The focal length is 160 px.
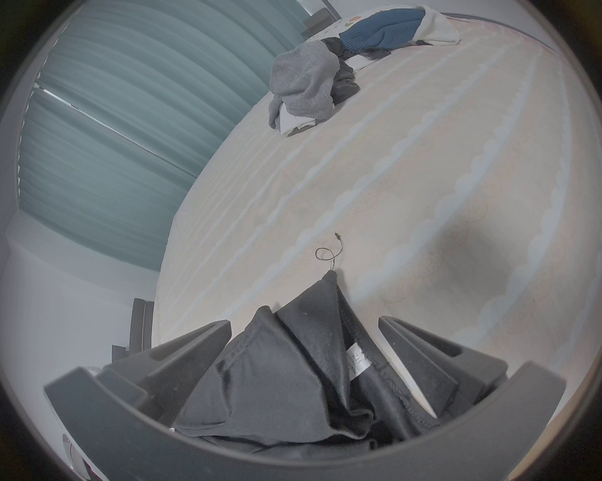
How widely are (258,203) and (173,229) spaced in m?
1.064

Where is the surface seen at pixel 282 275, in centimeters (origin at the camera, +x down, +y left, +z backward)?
(3.8, 2.0, -17.9)

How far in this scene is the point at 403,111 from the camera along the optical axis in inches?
5.83

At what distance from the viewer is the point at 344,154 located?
0.609ft

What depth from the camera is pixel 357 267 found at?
13.2 centimetres

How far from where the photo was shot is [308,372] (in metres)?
0.107

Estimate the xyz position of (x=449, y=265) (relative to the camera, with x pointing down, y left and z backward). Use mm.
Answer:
(17, -103, -88)

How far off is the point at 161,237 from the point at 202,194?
61.73 inches

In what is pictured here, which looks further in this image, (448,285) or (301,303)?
(301,303)

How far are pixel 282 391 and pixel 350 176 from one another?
22.3 cm

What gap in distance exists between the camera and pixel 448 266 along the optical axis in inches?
3.49

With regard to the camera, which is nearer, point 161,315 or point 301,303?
point 301,303

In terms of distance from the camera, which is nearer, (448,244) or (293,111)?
(448,244)

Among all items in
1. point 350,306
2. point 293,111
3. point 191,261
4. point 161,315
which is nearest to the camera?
point 350,306

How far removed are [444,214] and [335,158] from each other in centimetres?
14.3

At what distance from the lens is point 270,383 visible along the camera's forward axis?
0.394 feet

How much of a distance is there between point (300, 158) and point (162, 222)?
196.3 centimetres

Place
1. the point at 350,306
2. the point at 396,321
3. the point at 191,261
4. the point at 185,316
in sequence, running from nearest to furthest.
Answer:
the point at 396,321
the point at 350,306
the point at 185,316
the point at 191,261

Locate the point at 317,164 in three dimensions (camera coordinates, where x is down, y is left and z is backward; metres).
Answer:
(-0.105, -0.022, -0.210)

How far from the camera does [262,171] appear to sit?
0.309 meters

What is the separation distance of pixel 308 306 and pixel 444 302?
104 mm

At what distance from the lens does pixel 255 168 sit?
342 millimetres

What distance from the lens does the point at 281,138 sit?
319mm
